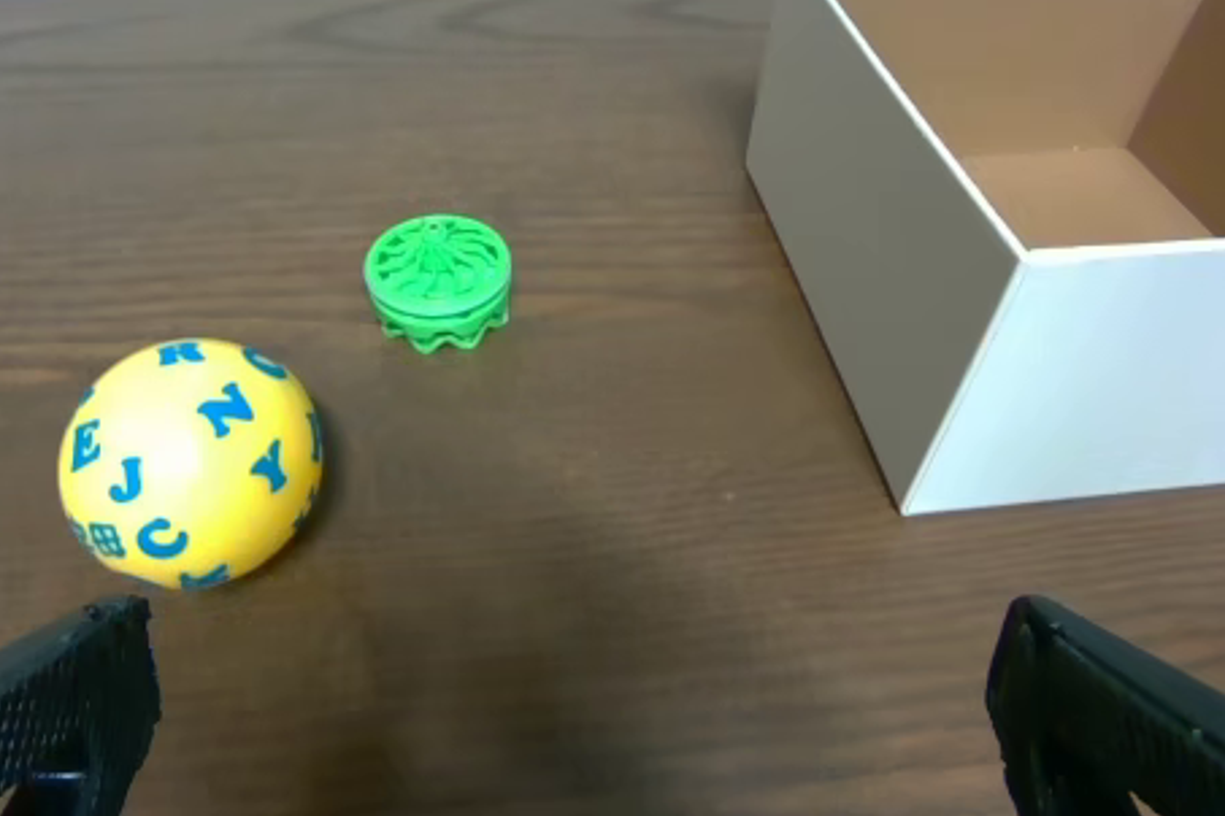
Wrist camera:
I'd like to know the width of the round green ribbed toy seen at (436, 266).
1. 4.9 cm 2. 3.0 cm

1.

